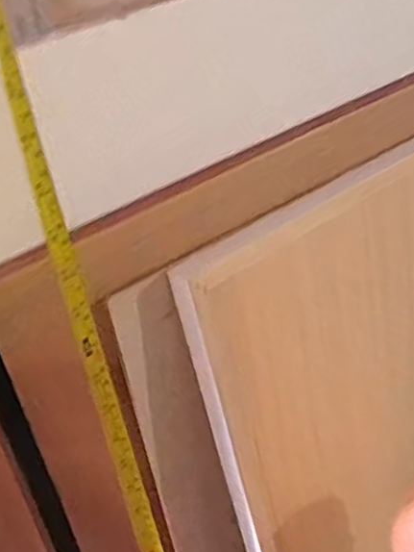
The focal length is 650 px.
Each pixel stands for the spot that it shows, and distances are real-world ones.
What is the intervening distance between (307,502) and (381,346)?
159 mm

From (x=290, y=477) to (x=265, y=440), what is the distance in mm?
63

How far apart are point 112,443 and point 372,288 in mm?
280

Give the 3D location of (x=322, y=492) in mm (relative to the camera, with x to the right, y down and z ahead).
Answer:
(108, 203, 610)

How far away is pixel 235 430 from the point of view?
50.6 cm

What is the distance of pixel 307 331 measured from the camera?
1.780 ft

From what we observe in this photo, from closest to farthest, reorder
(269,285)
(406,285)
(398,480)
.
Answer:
(269,285) → (406,285) → (398,480)

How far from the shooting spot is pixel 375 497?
66.4cm

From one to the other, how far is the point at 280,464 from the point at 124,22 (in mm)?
371

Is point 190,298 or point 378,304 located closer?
point 190,298

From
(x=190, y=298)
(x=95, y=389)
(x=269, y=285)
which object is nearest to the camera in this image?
(x=95, y=389)

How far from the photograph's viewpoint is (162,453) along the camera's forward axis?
523 millimetres

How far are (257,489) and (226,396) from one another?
0.104 m

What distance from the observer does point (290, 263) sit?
1.649 ft

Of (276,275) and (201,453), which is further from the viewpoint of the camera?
(201,453)

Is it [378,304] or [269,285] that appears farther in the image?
[378,304]

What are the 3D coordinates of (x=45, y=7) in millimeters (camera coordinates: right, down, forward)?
(-94, -156, 382)

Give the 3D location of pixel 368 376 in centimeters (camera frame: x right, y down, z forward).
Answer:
(15.0, 9.4, 61.3)

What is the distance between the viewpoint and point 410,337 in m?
0.629

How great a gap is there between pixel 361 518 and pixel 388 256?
0.272 m

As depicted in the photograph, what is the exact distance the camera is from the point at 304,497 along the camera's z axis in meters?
0.593

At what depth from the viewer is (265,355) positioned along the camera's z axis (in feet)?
1.681

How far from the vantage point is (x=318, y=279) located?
0.532 metres
